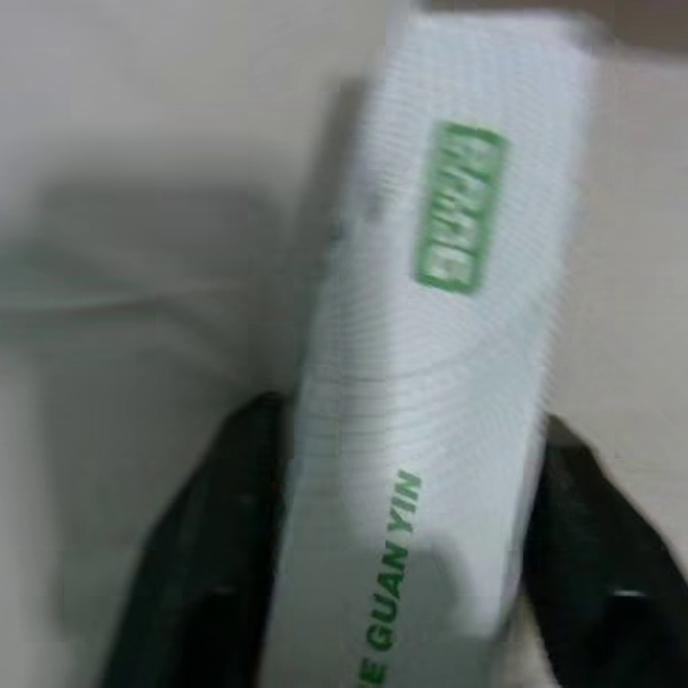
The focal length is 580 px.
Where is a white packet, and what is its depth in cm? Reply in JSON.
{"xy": [414, 469], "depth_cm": 7.2}
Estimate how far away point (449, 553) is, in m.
0.073
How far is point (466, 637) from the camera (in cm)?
7.3
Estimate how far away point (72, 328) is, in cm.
9.3
